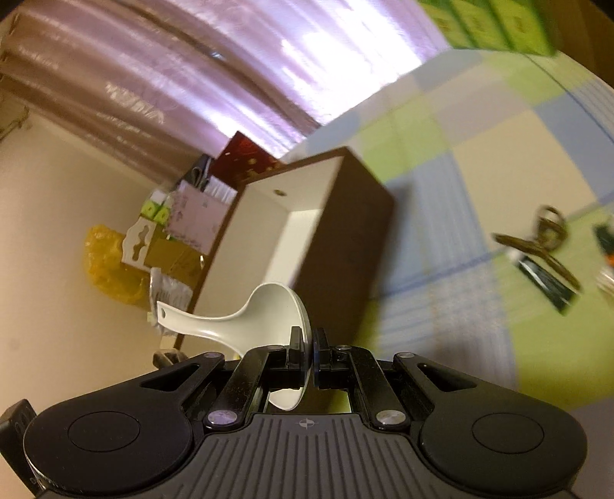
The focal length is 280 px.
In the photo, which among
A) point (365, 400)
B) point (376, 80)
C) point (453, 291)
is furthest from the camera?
point (376, 80)

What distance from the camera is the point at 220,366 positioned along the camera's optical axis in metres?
0.083

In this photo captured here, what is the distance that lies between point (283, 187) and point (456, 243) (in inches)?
10.89

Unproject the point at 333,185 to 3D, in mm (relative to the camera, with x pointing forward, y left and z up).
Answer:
(279, -29, 78)

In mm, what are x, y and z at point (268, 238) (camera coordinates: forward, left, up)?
(511, 64, 46)

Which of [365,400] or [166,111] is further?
[166,111]

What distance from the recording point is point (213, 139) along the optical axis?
5.096 feet

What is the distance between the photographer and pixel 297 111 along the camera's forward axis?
137.5 centimetres

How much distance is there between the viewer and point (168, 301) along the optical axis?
1138 millimetres

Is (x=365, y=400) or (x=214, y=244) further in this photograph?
(x=214, y=244)

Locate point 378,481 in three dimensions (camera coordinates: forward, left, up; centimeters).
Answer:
(3.8, -1.3, -3.7)

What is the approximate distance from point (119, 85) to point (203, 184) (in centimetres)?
83.7

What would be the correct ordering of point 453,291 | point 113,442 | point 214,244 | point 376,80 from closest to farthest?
point 113,442
point 453,291
point 214,244
point 376,80

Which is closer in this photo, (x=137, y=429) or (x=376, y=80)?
(x=137, y=429)

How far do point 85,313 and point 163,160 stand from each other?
110.9 centimetres

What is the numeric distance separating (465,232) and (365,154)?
22.4 centimetres

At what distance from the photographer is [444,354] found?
22.2cm

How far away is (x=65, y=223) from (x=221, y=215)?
1.026 m

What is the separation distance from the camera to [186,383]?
2.69 inches

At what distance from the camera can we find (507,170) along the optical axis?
0.769 ft

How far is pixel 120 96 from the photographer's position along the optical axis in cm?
121.3

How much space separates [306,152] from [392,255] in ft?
1.137

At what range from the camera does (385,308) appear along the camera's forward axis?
11.40 inches
